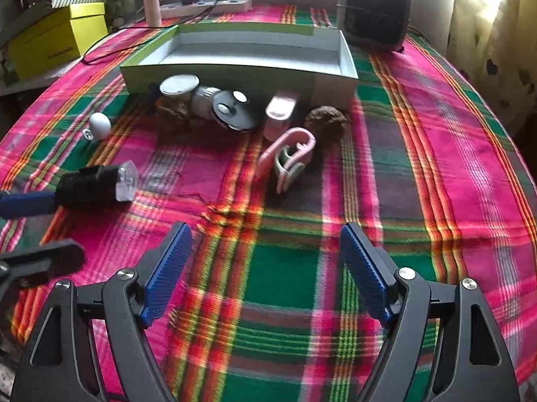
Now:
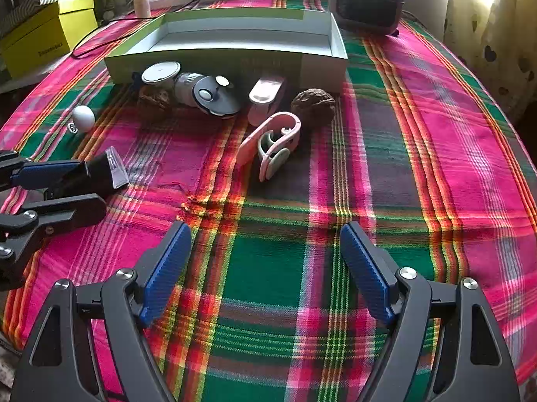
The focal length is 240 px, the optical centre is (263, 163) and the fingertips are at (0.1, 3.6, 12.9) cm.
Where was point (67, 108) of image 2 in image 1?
[80, 114]
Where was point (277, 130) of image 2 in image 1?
[292, 145]
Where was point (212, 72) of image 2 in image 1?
[229, 87]
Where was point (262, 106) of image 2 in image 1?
[277, 122]
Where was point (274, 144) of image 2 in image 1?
[290, 158]
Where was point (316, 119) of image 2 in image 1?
[328, 136]
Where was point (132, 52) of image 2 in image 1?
[148, 63]
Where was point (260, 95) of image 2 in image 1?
[277, 111]
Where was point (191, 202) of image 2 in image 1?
[212, 212]
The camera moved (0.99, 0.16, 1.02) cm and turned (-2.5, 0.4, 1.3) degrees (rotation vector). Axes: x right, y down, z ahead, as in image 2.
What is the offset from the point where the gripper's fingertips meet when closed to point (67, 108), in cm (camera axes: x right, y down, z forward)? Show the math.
In image 1: (80, 114)
Lens distortion: too large to triangulate
Estimated depth ≈ 20.7 cm
Right of the camera ≈ -23.2 cm
Down from the camera ≈ -6.5 cm
From the fingertips = (right, down, depth) − fingertips = (-23.2, -6.5, 20.7) − (0.1, 3.6, 12.9) = (-23.3, -10.1, 7.8) cm
Between the fingers? no
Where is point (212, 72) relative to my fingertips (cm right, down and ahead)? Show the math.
In image 1: (229, 87)
Lens distortion: too large to triangulate
Estimated depth ≈ 19.9 cm
Right of the camera ≈ -4.5 cm
Down from the camera ≈ -8.1 cm
From the fingertips = (right, down, depth) − fingertips = (-4.5, -8.1, 19.9) − (0.1, 3.6, 12.9) = (-4.6, -11.7, 7.0) cm
Between the fingers? no
